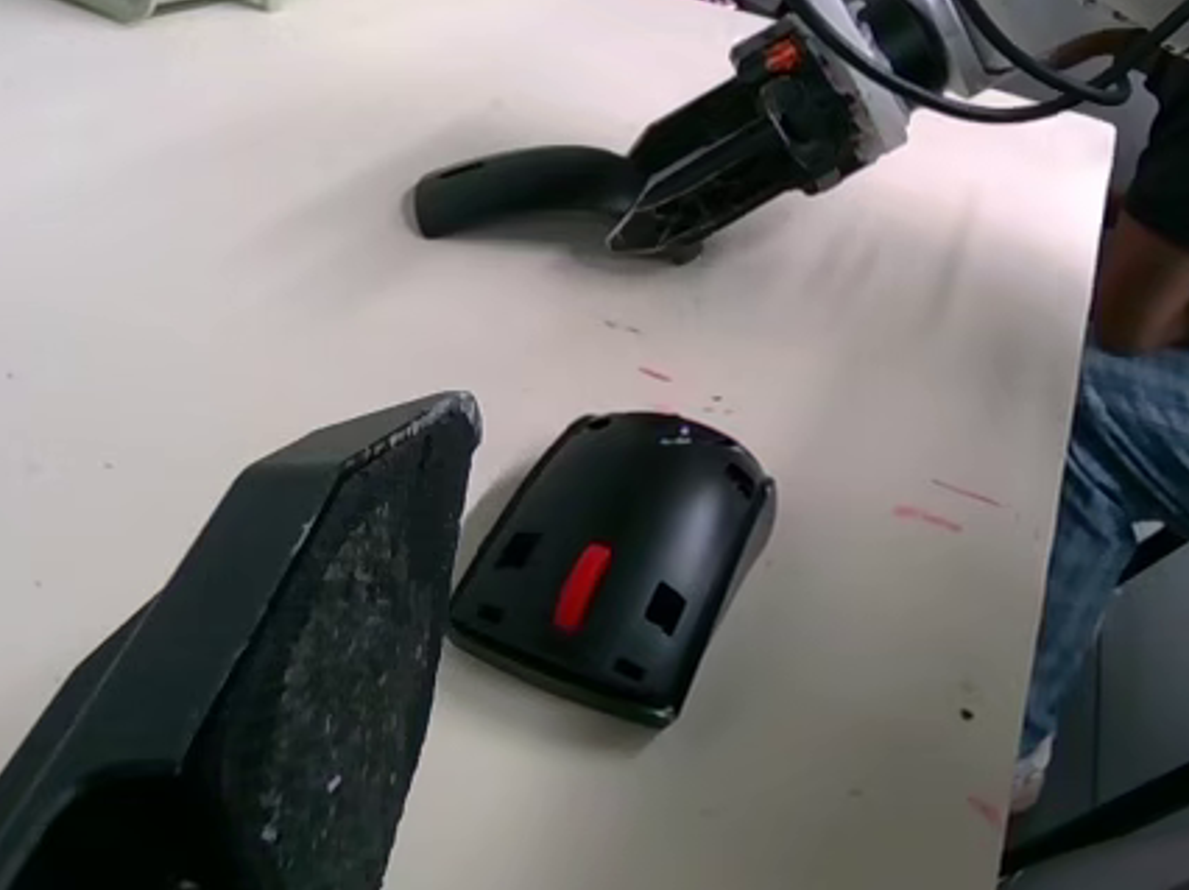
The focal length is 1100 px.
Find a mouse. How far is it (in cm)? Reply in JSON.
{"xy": [607, 576], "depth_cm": 23.6}
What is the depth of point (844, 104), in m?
0.39
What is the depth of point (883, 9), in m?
0.40
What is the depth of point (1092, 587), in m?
1.02
